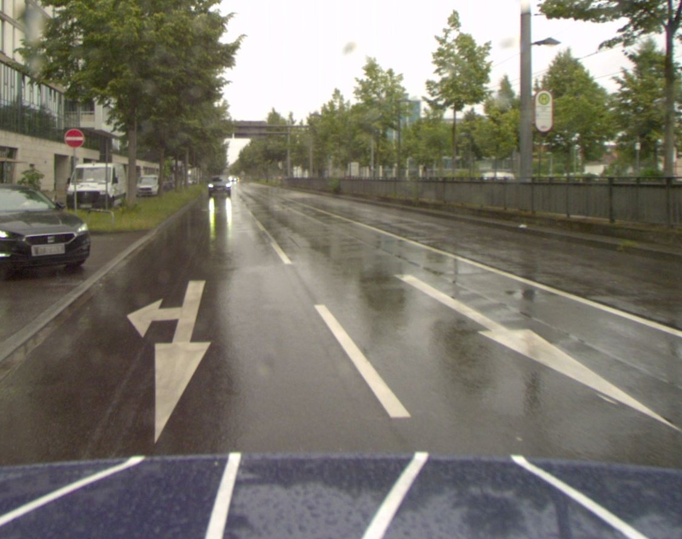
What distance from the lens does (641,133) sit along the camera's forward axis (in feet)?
145

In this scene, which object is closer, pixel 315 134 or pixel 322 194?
pixel 322 194

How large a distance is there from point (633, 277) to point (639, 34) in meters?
4.64

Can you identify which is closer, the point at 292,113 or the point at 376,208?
the point at 376,208

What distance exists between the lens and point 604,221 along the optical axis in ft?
41.4

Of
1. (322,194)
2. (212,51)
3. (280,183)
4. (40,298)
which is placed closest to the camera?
(40,298)

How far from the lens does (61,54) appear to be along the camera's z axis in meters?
16.8

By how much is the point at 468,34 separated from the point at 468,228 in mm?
8182

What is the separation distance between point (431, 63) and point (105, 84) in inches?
464

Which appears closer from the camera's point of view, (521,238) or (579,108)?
(521,238)

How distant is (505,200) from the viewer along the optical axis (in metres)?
16.6

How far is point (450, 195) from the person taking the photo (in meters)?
20.2

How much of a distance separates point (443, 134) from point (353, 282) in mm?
44498

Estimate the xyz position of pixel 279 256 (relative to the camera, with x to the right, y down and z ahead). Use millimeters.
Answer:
(-1290, -270, 10925)

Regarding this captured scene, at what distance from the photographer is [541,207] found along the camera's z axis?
48.9ft

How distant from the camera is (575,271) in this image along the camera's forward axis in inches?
537

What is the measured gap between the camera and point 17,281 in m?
7.98

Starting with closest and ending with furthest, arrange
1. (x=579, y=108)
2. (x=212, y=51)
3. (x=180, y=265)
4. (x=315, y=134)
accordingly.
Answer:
(x=180, y=265)
(x=212, y=51)
(x=579, y=108)
(x=315, y=134)

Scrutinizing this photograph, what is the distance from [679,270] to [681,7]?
5.06 m

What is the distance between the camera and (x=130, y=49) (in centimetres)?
1479

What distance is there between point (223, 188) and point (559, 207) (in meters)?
33.5

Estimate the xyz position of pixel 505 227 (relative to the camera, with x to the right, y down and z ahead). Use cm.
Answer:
(408, -121, 1549)

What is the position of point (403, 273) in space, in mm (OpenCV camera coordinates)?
(887, 28, 9352)
